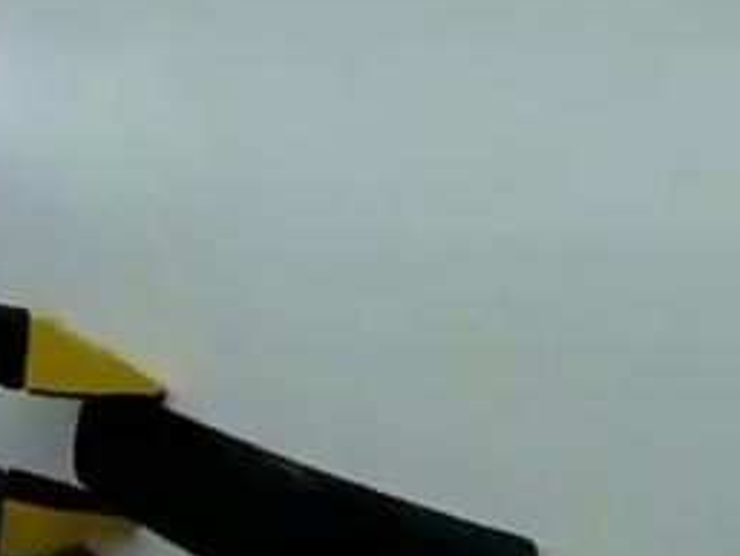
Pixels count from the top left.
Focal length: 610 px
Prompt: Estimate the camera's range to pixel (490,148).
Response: 162 mm.

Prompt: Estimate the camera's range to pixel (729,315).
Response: 125 mm.

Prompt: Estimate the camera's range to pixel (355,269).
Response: 173 mm.

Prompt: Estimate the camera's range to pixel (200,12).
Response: 235 mm.

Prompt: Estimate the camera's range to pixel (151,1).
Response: 257 mm.

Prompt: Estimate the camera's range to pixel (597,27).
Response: 155 mm.

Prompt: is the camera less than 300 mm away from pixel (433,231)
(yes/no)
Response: Yes.

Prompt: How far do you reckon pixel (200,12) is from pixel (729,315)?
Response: 227 mm.

